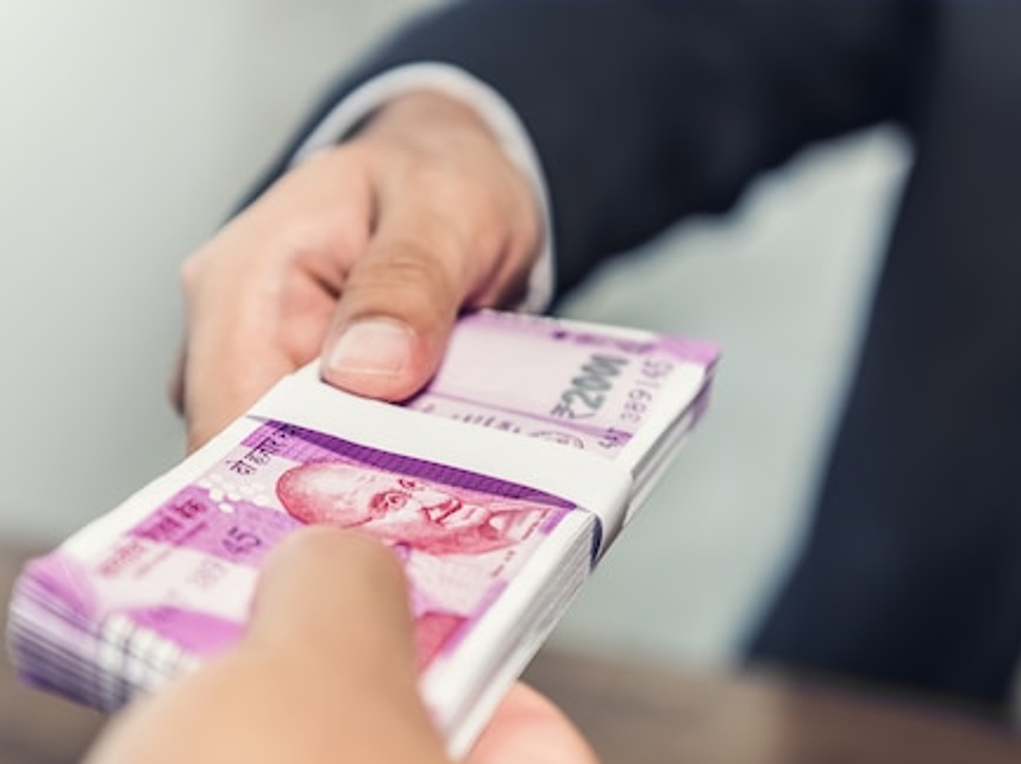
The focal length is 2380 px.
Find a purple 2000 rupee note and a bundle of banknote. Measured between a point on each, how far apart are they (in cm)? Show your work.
Purple 2000 rupee note: at (234, 532), depth ≈ 39.1 cm
Bundle of banknote: at (398, 480), depth ≈ 41.9 cm
Difference in the image plane ≈ 2.8 cm
Depth difference = 41.9 − 39.1 = 2.8 cm
Total distance = √(difference in the image plane² + depth difference²) = √(2.8² + 2.8²) = 4.0 cm
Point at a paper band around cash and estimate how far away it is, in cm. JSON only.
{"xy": [455, 447], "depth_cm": 43.1}
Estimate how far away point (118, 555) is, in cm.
37.3
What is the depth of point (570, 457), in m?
0.428
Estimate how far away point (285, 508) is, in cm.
40.3
